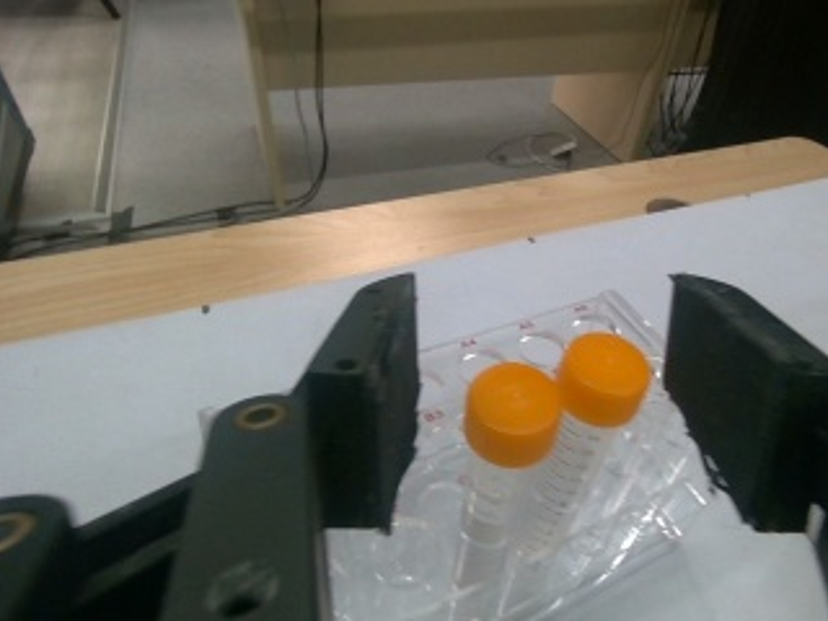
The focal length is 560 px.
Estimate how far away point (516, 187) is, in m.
0.463
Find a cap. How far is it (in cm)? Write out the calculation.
Pixel: (516, 407)
Edges: (507, 467), (517, 364)
Apparent size = sqrt((517 - 507)**2 + (467 - 364)**2) = 103 px
True size ~ 2.2 cm
Distance = focal length * true size / apparent size = 560 * 2.2 / 103 = 12.0 cm
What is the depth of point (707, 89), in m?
1.405
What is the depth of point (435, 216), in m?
0.419
